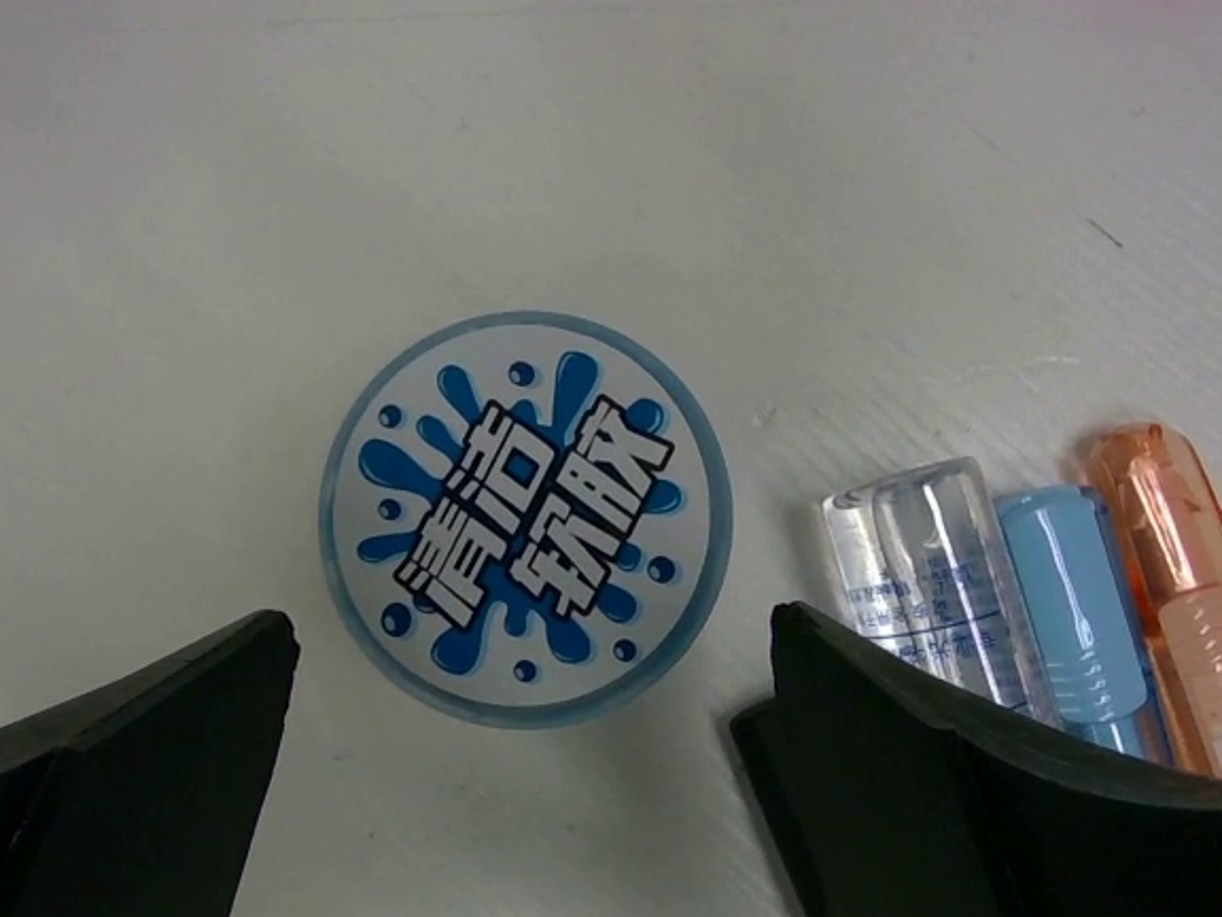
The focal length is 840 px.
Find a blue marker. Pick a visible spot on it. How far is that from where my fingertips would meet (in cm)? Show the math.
Where the fingertips would meet: at (530, 624), depth ≈ 14.9 cm
Blue marker: at (1061, 561), depth ≈ 17.2 cm
Forward = object depth - fingertip depth = 17.2 - 14.9 = 2.3 cm
Right of the fingertips ≈ 10.9 cm
Down from the fingertips ≈ -1.0 cm
Total distance = √(forward² + right² + down²) = √(2.3² + 10.9² + (-1.0)²) = 11.2 cm
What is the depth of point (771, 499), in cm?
19.2
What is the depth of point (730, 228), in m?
0.197
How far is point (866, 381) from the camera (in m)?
0.192
